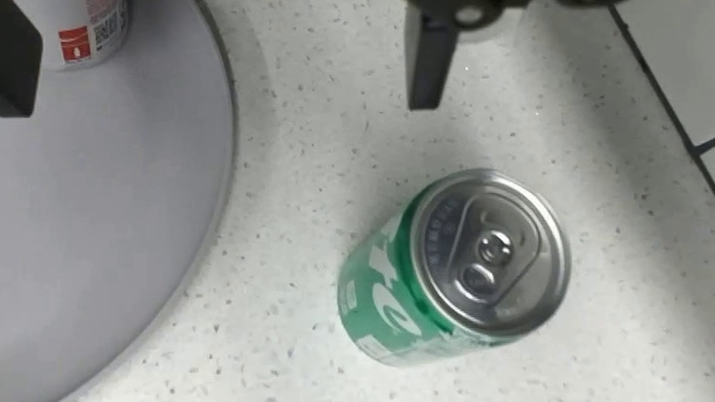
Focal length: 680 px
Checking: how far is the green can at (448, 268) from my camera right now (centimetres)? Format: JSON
{"result_cm": 21.2}
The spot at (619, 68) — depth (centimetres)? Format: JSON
{"result_cm": 38.9}
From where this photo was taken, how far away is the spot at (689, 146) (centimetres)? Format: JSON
{"result_cm": 38.4}
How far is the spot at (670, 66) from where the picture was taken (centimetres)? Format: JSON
{"result_cm": 37.8}
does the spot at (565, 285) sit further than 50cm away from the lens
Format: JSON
{"result": false}
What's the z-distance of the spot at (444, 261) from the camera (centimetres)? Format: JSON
{"result_cm": 21.2}
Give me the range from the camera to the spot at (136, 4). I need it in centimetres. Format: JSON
{"result_cm": 31.9}
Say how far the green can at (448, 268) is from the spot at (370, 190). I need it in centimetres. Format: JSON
{"result_cm": 12.0}
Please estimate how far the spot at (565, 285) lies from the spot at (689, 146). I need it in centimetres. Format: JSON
{"result_cm": 21.1}
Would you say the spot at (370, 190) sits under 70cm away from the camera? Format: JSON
{"result": true}
